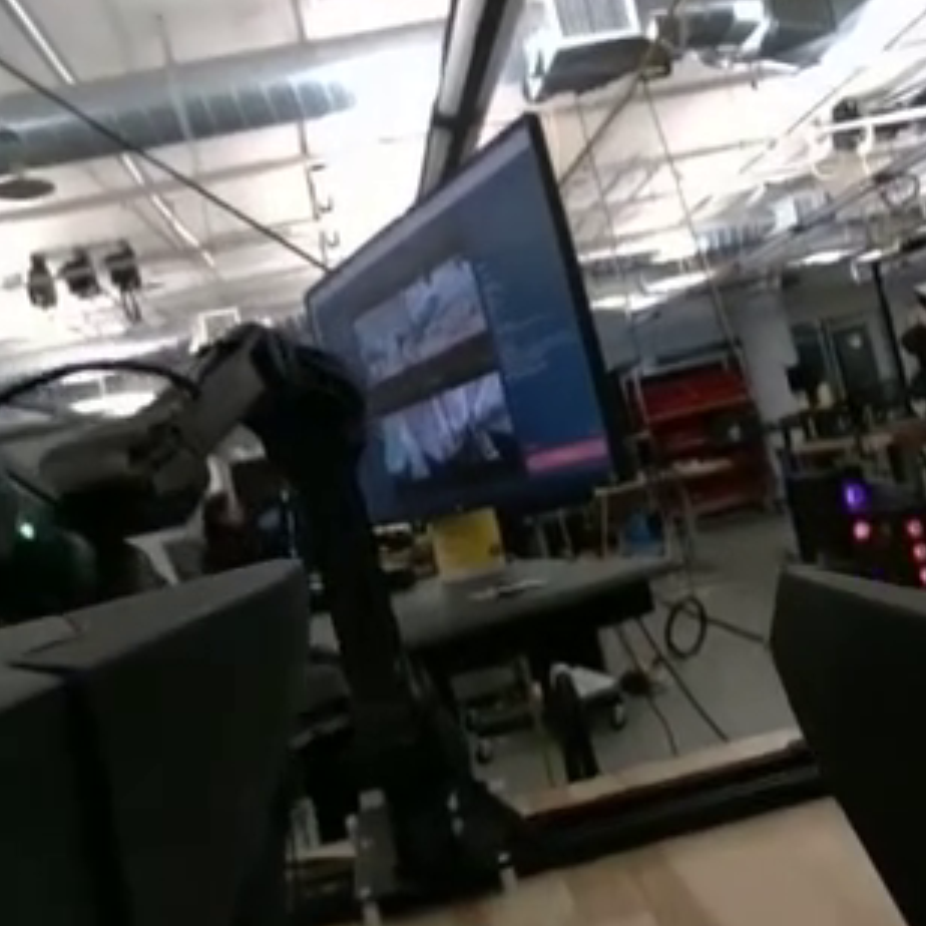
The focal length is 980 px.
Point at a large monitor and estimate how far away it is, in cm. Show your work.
Location: (467, 317)
Opposite edges: (414, 206), (497, 507)
Size in the image = √((497 - 414)² + (507 - 206)²) = 312 px
Real size ≈ 43.6 cm
Depth = focal length × real size / size in the image = 980 × 43.6 / 312 = 136.9 cm
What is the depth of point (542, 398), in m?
1.17
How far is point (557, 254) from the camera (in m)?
1.11
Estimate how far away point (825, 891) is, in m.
0.64
